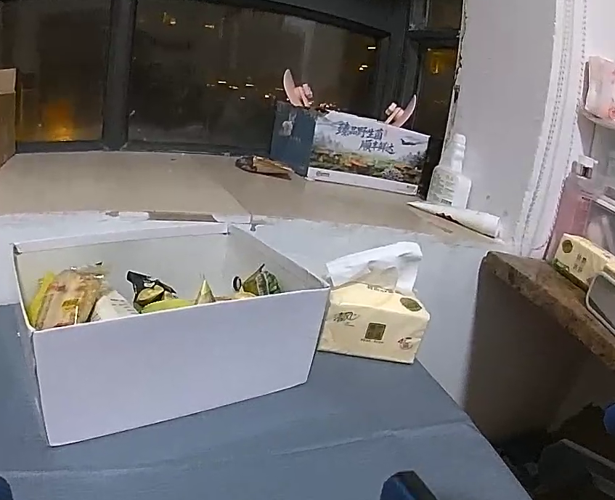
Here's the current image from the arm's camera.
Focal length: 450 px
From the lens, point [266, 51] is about 108 cm away.
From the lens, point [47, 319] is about 35 cm away.
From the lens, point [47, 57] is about 87 cm away.
